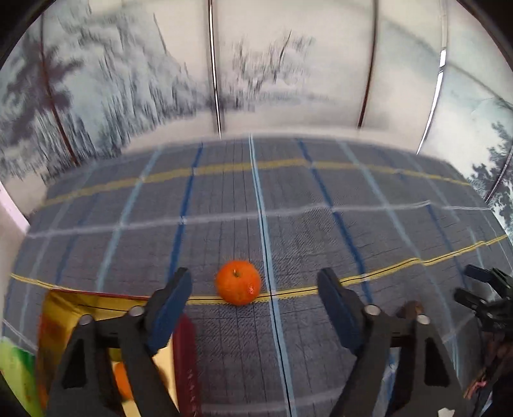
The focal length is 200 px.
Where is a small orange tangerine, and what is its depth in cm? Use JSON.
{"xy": [238, 286], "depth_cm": 16.9}
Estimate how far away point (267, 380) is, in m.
0.135
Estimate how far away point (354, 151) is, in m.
0.403
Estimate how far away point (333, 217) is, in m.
0.265
